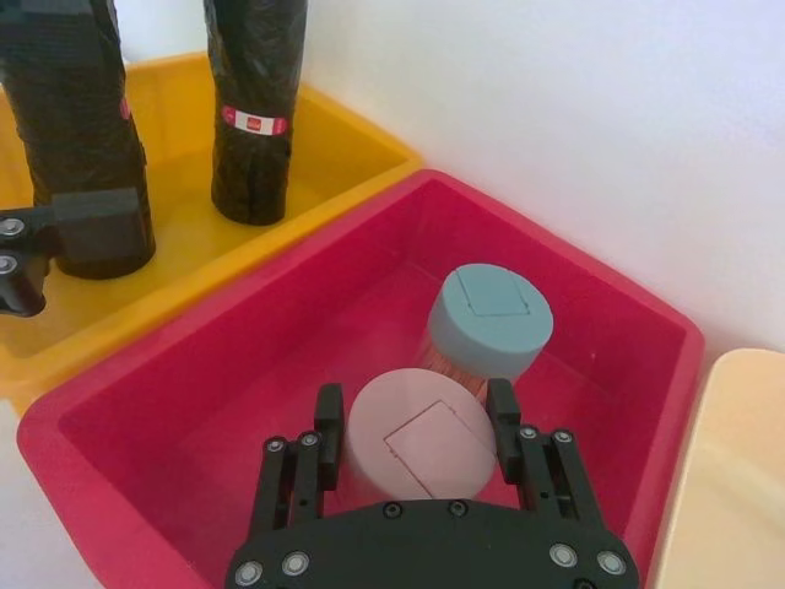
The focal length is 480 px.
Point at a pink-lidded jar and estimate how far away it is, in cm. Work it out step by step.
Location: (411, 443)
Edge pixels: (346, 433), (492, 433)
Size in the image = 492 - 346 = 146 px
Real size ~ 4.3 cm
Distance from the camera = focal length * real size / size in the image = 480 * 4.3 / 146 = 14.1 cm
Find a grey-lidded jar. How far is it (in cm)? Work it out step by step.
Location: (491, 322)
Edge pixels: (438, 296), (542, 348)
Size in the image = sqrt((542 - 438)**2 + (348 - 296)**2) = 116 px
Real size ~ 4.4 cm
Distance from the camera = focal length * real size / size in the image = 480 * 4.4 / 116 = 18.2 cm
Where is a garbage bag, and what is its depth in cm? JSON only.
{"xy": [72, 117], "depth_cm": 19.0}
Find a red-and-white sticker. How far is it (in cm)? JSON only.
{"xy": [252, 119], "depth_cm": 25.3}
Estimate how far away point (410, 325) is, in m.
0.275
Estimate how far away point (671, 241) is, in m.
0.248
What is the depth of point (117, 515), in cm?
12.6
